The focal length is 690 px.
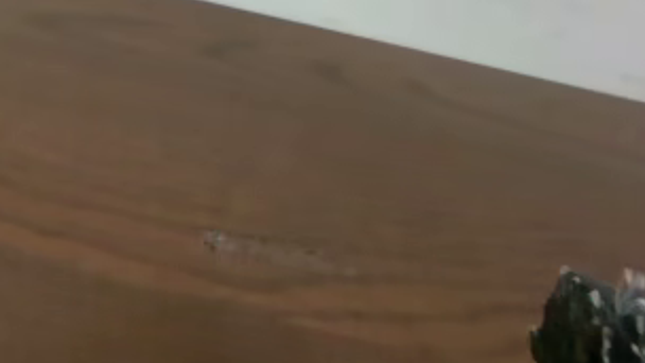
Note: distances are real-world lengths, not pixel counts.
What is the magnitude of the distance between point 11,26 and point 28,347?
283mm

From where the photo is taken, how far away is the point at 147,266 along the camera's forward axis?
33.2 centimetres

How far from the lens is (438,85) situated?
0.589 metres

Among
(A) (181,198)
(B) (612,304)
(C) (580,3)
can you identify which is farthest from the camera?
(C) (580,3)

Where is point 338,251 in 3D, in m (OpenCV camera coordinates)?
(0.006, 0.037, 0.385)

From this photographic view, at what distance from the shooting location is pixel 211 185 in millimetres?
394

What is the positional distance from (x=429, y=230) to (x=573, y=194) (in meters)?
0.138

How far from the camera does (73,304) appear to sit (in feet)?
0.981

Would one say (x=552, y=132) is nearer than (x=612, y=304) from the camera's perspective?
No

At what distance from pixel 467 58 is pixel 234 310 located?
406 millimetres

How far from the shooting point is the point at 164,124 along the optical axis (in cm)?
42.7

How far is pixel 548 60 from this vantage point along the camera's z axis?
66.4 cm

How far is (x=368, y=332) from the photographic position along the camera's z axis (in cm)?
34.8

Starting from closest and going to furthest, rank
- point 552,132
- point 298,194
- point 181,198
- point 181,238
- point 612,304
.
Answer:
1. point 612,304
2. point 181,238
3. point 181,198
4. point 298,194
5. point 552,132

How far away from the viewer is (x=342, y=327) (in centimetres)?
34.3

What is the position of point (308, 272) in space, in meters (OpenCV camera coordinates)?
(-0.009, 0.046, 0.366)

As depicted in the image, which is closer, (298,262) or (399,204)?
(298,262)

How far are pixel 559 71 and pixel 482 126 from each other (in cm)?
16.1

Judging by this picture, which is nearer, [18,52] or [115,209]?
[115,209]

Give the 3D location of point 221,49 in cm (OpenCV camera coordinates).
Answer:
(-7.9, -10.2, 52.9)

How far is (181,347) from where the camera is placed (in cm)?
30.3

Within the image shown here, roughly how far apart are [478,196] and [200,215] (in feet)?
0.628

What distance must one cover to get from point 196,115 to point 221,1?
19.5 cm
